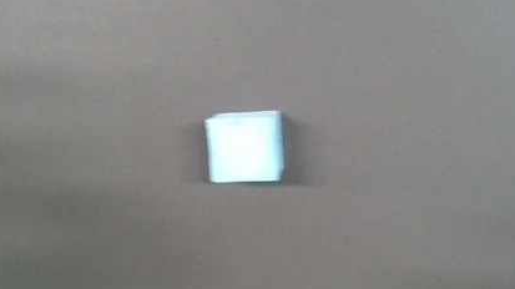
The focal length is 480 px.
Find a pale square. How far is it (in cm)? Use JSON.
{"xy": [243, 146], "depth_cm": 46.5}
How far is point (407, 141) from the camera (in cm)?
47.2
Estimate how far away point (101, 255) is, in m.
0.549
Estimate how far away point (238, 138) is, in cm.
46.4
